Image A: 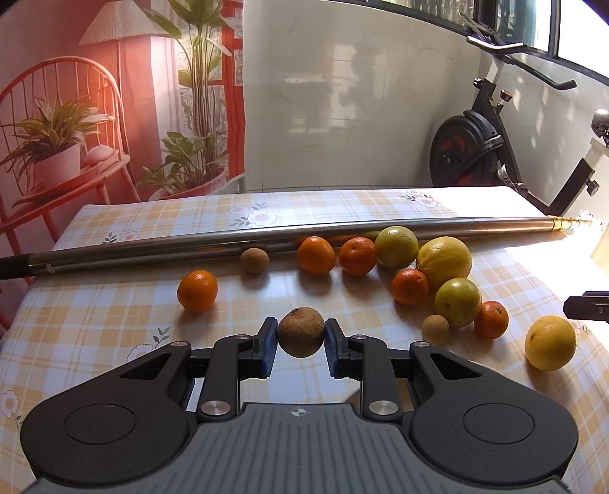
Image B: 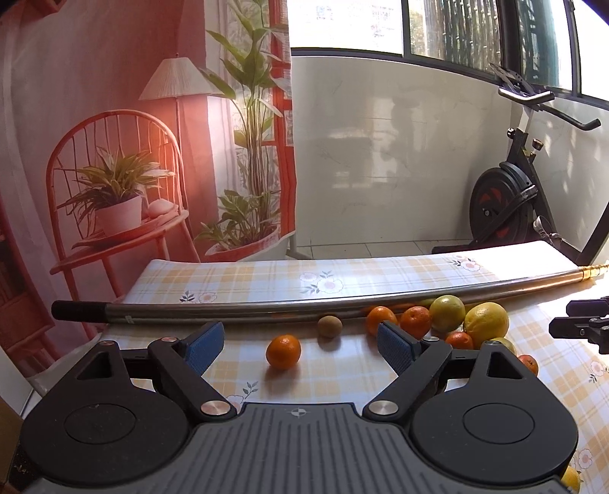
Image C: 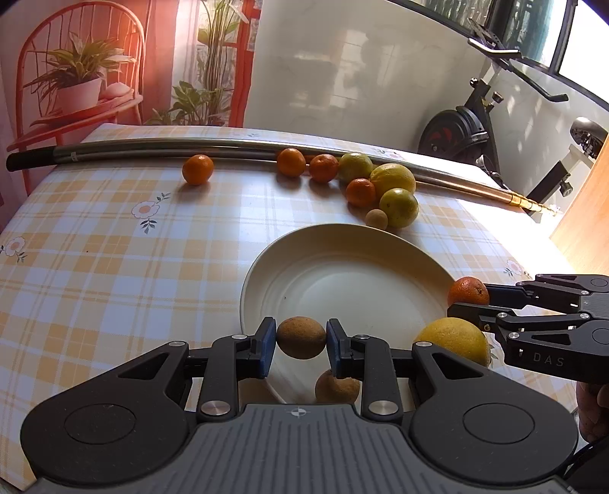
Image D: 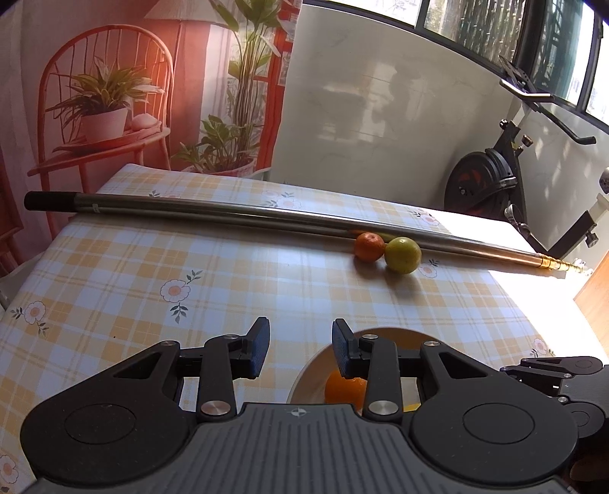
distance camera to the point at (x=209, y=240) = 33.7 centimetres
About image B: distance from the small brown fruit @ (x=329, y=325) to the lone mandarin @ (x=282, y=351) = 7.1 centimetres
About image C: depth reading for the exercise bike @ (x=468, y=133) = 104.9 centimetres
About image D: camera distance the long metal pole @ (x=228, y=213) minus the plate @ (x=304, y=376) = 15.3 centimetres
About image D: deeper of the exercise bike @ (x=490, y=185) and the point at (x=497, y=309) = the exercise bike @ (x=490, y=185)
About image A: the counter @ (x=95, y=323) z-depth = 22.2 centimetres
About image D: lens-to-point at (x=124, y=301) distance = 24.4 centimetres
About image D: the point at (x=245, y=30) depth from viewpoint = 71.5 centimetres
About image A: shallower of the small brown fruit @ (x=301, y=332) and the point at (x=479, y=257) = the small brown fruit @ (x=301, y=332)
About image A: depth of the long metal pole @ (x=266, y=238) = 29.9 centimetres
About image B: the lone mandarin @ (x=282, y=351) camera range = 28.1 centimetres
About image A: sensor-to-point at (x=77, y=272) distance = 26.9 centimetres
